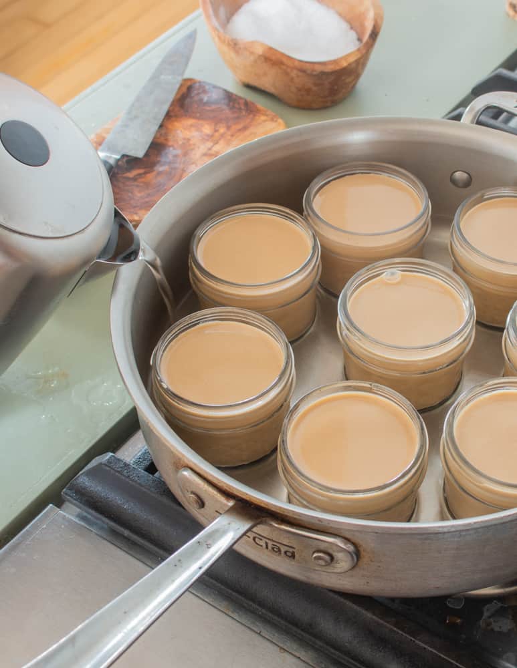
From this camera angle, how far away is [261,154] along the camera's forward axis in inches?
25.3

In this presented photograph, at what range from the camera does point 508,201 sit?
0.65 m

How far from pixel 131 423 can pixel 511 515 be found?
341 millimetres

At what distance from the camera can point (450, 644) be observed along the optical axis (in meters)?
0.47

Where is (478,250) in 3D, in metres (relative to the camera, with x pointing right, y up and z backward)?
(0.17, 0.07, -0.60)

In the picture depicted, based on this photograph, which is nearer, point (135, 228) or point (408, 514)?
point (408, 514)

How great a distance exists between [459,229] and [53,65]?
43.4 inches

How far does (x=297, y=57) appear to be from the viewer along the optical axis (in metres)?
0.86

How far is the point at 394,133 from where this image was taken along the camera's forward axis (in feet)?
2.18

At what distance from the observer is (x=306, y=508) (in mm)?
420

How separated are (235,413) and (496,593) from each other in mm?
205

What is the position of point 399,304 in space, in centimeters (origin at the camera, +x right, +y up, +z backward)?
(11, 2, -59)

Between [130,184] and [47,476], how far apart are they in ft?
1.07

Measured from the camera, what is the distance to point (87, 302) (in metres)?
0.71

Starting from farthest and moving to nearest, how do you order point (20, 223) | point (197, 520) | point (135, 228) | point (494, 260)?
point (135, 228), point (494, 260), point (197, 520), point (20, 223)

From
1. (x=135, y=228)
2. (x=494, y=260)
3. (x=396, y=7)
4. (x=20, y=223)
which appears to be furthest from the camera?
(x=396, y=7)

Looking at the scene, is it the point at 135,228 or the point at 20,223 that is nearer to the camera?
the point at 20,223

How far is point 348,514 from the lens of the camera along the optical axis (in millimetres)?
458

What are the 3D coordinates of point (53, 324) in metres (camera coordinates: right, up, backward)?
(-0.19, 0.01, -0.69)

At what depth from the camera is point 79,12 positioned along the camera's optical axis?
5.25ft

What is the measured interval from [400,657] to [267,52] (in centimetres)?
62

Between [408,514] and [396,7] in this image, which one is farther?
[396,7]

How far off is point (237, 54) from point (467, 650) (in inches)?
25.5
